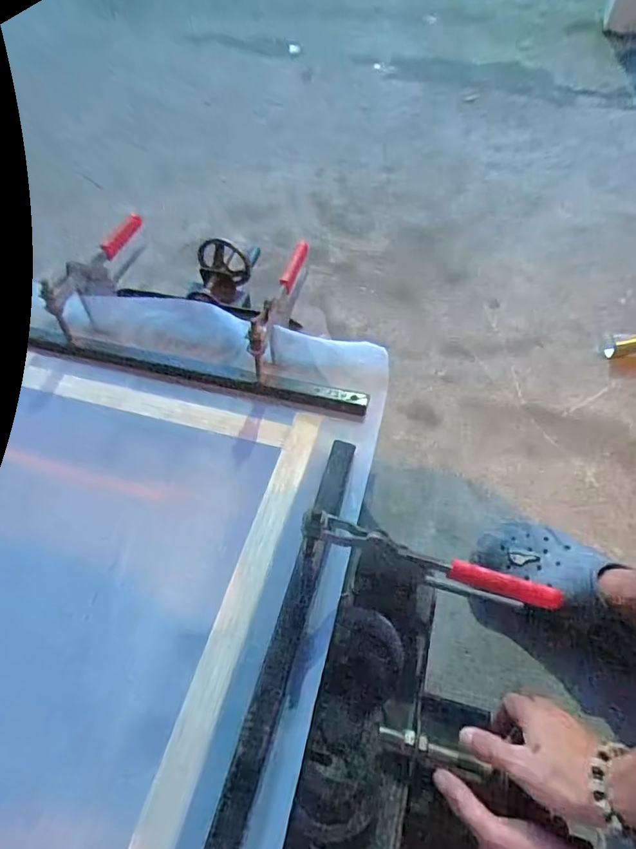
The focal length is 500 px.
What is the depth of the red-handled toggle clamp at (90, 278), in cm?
77.1
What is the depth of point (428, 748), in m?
0.457
